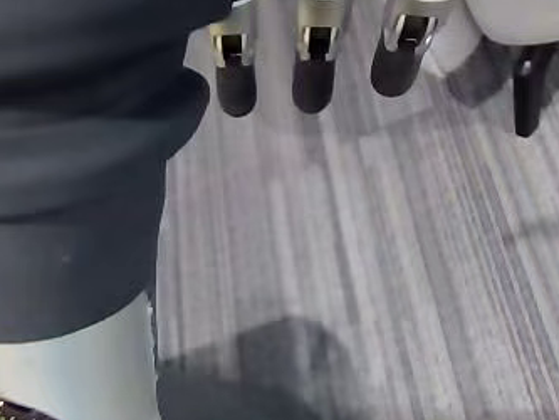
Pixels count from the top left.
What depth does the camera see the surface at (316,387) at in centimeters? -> Around 65.0 cm
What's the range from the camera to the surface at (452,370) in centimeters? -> Around 59.4 cm
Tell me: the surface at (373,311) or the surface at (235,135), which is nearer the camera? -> The surface at (373,311)
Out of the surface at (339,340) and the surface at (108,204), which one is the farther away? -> The surface at (339,340)
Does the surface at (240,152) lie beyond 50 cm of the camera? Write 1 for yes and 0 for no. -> 1
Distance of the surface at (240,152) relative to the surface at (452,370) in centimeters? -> Around 45.6 cm
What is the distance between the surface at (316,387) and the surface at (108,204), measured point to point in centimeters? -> Around 63.9 cm
